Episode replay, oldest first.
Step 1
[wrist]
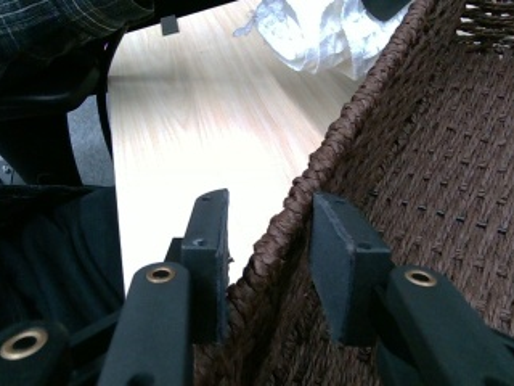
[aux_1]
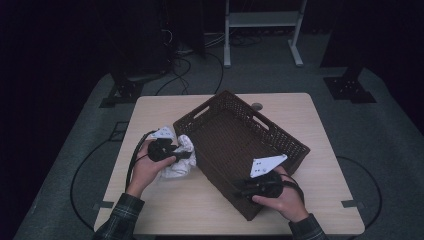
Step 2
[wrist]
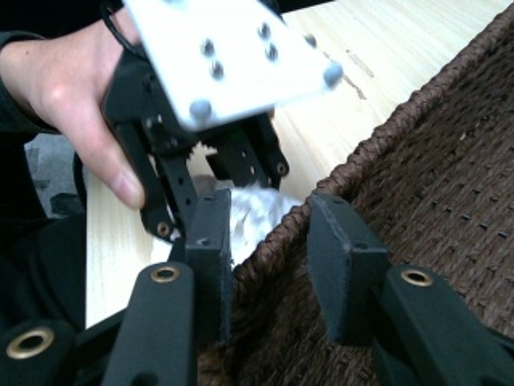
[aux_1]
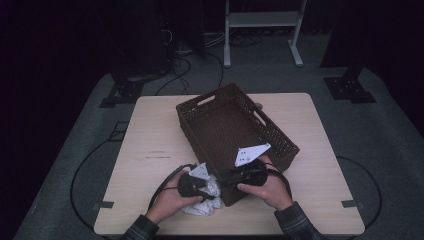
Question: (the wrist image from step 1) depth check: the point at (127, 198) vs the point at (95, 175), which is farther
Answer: the point at (95, 175)

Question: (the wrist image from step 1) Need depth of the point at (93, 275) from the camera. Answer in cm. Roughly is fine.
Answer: 31 centimetres

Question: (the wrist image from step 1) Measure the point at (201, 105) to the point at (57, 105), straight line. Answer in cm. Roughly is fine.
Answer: 14 centimetres

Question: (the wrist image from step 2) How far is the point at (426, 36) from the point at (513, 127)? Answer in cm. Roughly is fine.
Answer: 17 centimetres

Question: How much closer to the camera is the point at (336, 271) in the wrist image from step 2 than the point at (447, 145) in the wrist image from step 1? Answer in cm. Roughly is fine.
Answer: 16 centimetres

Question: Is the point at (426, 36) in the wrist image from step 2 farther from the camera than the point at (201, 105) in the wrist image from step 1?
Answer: yes

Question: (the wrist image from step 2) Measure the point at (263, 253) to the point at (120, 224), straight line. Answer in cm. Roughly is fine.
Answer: 20 centimetres

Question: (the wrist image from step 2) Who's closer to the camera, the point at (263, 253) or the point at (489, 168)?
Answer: the point at (263, 253)

